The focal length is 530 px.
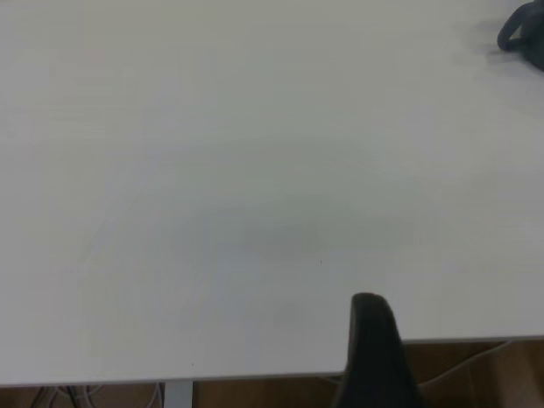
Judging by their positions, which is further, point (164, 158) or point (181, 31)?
point (181, 31)

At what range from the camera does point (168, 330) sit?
47.0cm

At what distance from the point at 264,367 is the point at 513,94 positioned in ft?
1.26

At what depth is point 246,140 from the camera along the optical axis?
1.813 ft

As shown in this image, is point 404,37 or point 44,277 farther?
point 404,37

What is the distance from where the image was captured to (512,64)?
0.59m

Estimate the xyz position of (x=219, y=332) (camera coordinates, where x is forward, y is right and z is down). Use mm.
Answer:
(468, -46, 112)

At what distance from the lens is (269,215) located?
51.5cm

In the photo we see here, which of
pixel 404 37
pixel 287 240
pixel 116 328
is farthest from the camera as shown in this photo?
pixel 404 37

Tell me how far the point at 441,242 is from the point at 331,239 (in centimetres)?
10.2

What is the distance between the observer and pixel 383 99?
57.1cm

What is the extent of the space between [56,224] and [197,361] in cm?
19.1

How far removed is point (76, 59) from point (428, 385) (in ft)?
3.10

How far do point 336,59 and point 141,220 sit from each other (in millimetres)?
275

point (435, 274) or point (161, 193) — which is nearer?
point (435, 274)

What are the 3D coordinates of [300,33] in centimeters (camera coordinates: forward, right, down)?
(61.3, 3.2, -19.4)

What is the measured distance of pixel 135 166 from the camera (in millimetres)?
542

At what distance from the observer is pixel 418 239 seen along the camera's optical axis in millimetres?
500

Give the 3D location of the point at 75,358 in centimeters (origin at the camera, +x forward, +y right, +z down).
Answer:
(46.2, -16.7, 13.2)

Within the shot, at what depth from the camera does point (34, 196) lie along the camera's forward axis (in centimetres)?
53.0

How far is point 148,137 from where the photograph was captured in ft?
1.83

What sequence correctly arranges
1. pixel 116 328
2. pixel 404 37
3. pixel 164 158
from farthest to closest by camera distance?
1. pixel 404 37
2. pixel 164 158
3. pixel 116 328

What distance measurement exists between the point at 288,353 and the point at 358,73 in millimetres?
309
